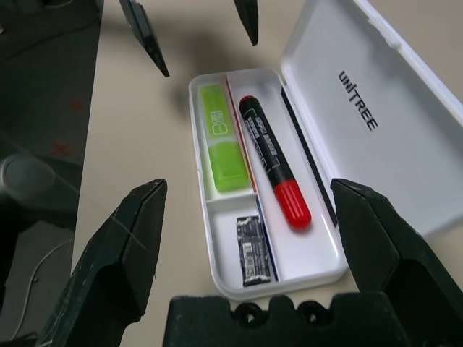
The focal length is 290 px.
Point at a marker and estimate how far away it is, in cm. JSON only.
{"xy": [286, 191], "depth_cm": 19.4}
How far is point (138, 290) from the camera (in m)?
0.09
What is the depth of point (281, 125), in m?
0.24
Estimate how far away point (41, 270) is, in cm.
93.9
